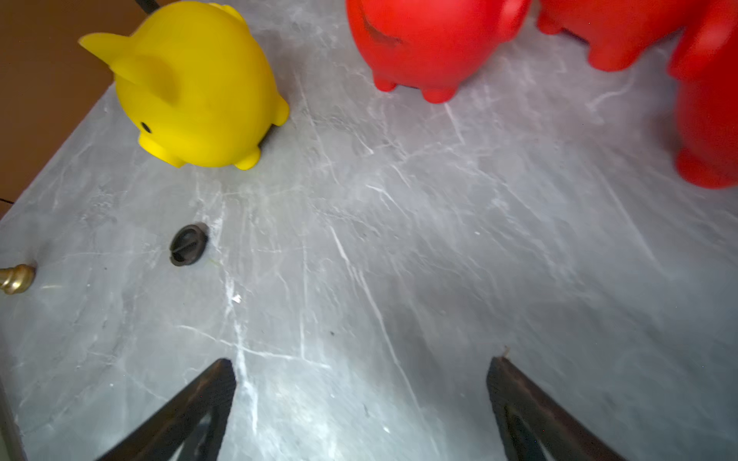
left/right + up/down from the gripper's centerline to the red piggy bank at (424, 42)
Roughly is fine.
right: 36 mm / up: 110 mm
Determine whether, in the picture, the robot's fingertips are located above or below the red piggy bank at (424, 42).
below
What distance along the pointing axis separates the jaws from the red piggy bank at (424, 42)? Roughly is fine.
about 120 mm
